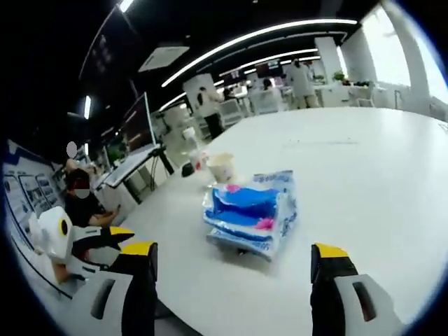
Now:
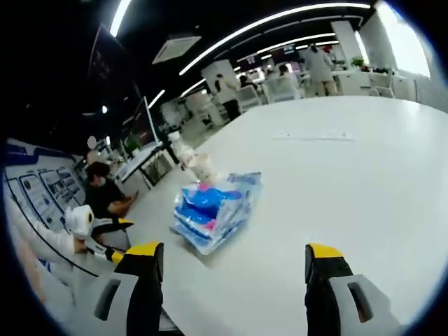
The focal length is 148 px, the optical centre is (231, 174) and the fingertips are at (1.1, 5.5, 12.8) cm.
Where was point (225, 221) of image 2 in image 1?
[281, 218]
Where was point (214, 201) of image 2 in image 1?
[257, 199]
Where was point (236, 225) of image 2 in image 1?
[290, 221]
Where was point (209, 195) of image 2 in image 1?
[245, 195]
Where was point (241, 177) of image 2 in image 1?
[271, 176]
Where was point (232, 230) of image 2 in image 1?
[289, 227]
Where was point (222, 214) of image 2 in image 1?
[280, 210]
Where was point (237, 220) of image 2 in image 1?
[288, 216]
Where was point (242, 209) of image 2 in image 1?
[291, 205]
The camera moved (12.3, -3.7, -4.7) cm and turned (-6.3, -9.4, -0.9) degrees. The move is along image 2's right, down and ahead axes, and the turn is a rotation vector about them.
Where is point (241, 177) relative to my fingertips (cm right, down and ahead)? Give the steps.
In image 1: (271, 176)
Lens distortion: small
Without the rotation = (271, 176) rotated by (6.3, 9.4, 0.9) degrees = (299, 160)
Parallax in x = 299 - 241 = 58 px
Pixels from centre = 299 - 231 = 68 px
Depth = (focal length * move right - pixels from centre * move ahead) / parallax = (148 * 12.3 - 68 * (-4.7)) / 58 = (1820.4 - (-319.6)) / 58 = 2140 / 58 = 36.9 cm
Right of the camera = (x - centre x) * depth / focal length = (241 - 231) * 36.9 / 148 = 2.5 cm
Down from the camera = (y - centre y) * depth / focal length = (177 - 174) * 36.9 / 148 = 0.7 cm
Offset = (right, down, depth) - fingertips = (2.5, 0.7, 36.9) - (1.1, 5.5, 12.8) = (1.4, -4.8, 24.1) cm
Between the fingers? no
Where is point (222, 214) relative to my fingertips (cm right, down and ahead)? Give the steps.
In image 1: (280, 210)
Lens distortion: small
Without the rotation = (280, 210) rotated by (6.3, 9.4, 0.9) degrees = (307, 196)
Parallax in x = 307 - 222 = 85 px
Pixels from centre = 307 - 231 = 76 px
Depth = (focal length * move right - pixels from centre * move ahead) / parallax = (148 * 12.3 - 76 * (-4.7)) / 85 = (1820.4 - (-357.2)) / 85 = 2177.6 / 85 = 25.6 cm
Right of the camera ≈ -1.7 cm
Down from the camera ≈ 7.1 cm
Offset = (right, down, depth) - fingertips = (-1.7, 7.1, 25.6) - (1.1, 5.5, 12.8) = (-2.8, 1.6, 12.8) cm
Between the fingers? no
